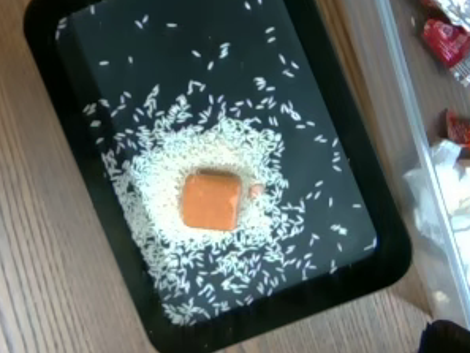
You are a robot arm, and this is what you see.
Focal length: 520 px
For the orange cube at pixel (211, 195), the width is 4.0 centimetres.
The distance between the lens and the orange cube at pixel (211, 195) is 35.5 centimetres.
